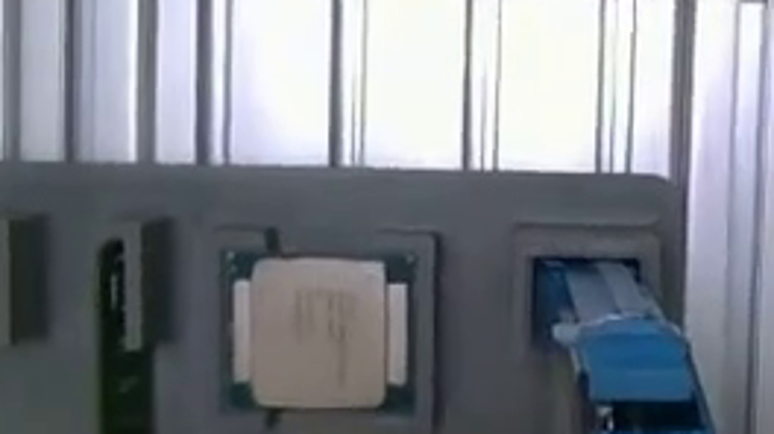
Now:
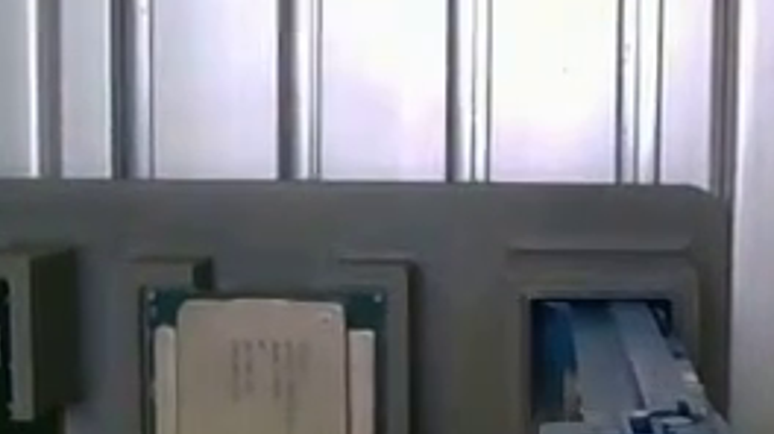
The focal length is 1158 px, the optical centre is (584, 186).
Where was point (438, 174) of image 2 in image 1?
[455, 162]
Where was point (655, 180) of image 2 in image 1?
[627, 168]
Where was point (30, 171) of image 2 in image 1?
[129, 154]
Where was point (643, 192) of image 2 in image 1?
[619, 180]
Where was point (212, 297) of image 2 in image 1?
[280, 257]
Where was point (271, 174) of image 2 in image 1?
[323, 160]
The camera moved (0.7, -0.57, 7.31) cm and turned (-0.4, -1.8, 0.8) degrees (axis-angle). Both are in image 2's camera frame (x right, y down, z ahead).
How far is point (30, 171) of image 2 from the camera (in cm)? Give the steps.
In image 1: (129, 154)
Lens distortion: small
With the camera's turn undone = (129, 154) rotated by (0.4, 1.8, -0.8) degrees = (170, 152)
Shift in x = 170 - 30 = 140 px
Pixels from centre = 170 - 584 = -414 px
Depth = (focal length · move right - pixels from centre · move ahead) / shift = (1158 · 0.7 - (-414) · 7.31) / 140 = (810.6 - (-3026.34)) / 140 = 3836.94 / 140 = 27.4 cm
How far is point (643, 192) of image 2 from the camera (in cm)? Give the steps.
In image 1: (619, 180)
Lens distortion: small
With the camera's turn undone = (619, 180) rotated by (0.4, 1.8, -0.8) degrees = (655, 171)
Shift in y = 171 - 192 = -21 px
Pixels from centre = 171 - 186 = -15 px
Depth = (focal length · move down - pixels from centre · move ahead) / shift = (1158 · (-0.57) - (-15) · 7.31) / (-21) = (-660.06 - (-109.65)) / (-21) = -550.41 / (-21) = 26.2 cm
